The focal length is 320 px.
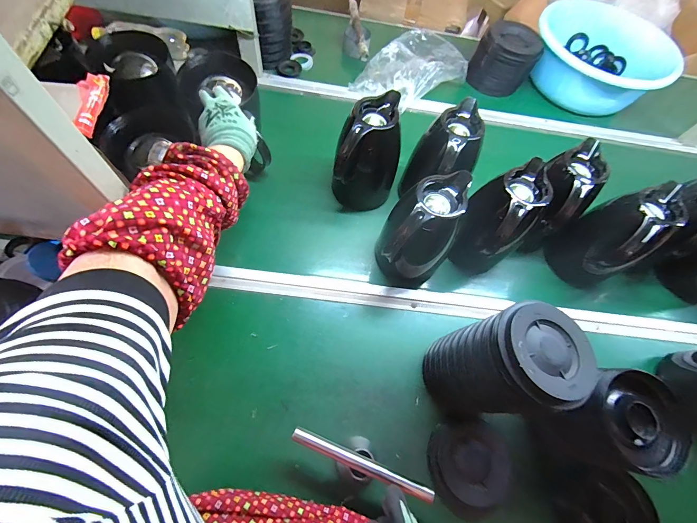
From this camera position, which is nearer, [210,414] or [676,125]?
[210,414]

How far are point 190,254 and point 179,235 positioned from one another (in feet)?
0.08

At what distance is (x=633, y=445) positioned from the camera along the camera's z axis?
1.321 feet

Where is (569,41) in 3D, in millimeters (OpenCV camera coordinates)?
(707, -702, 1016)

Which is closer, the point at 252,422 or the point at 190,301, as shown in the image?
the point at 190,301

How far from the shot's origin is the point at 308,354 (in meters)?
0.54

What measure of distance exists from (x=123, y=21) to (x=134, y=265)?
2.736 ft

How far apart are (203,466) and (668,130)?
1.44m

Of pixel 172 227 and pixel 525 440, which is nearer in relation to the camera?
pixel 172 227

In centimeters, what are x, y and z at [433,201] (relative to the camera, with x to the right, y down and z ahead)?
(13.2, -9.4, 49.2)

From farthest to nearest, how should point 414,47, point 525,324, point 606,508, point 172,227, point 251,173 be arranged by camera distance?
point 414,47
point 251,173
point 606,508
point 525,324
point 172,227

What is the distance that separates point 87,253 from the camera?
25.8cm

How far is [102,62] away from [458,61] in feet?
2.61

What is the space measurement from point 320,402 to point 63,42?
29.35 inches

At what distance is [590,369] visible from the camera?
0.36m

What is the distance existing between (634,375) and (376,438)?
14.43 inches

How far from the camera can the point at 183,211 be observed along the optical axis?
1.036 feet

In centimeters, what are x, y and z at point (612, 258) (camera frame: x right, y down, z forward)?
(48.8, -0.5, 58.8)

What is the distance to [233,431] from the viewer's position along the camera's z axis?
1.570 feet

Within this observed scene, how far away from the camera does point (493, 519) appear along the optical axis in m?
0.47

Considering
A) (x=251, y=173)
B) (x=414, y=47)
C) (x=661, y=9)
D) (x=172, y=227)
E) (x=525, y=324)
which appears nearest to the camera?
(x=172, y=227)

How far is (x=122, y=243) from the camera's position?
10.17 inches

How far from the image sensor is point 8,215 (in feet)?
1.55
